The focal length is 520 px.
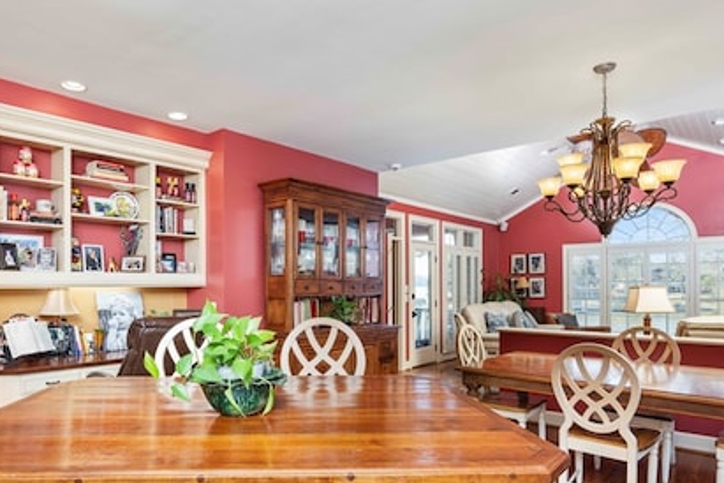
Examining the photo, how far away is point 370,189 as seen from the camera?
615 cm

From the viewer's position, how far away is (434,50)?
124 inches

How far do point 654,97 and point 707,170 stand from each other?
5.87 m

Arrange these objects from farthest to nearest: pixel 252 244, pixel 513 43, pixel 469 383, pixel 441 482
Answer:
pixel 252 244 > pixel 469 383 > pixel 513 43 > pixel 441 482

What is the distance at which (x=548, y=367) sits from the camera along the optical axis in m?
3.79

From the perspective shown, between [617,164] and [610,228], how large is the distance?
733 mm

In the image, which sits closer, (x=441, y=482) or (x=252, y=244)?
(x=441, y=482)

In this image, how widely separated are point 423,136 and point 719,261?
254 inches

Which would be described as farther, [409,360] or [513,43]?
[409,360]

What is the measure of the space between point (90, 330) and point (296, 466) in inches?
132

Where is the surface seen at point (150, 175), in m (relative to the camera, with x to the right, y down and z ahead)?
(-1.71, -0.53, 4.10)

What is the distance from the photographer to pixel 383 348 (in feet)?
16.8

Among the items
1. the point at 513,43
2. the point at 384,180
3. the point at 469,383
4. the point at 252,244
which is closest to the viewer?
the point at 513,43

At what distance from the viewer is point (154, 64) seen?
3.17 meters

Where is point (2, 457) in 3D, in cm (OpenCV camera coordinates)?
(-84, 50, 110)

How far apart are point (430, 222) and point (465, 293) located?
5.76ft

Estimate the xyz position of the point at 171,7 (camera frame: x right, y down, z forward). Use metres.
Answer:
(-0.93, -1.13, 2.56)

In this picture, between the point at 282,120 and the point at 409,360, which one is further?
the point at 409,360

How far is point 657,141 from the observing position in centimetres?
440

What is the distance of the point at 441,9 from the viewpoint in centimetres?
272

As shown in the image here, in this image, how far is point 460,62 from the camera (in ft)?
11.0

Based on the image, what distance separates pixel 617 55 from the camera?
3332 millimetres

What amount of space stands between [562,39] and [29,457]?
3.14 metres
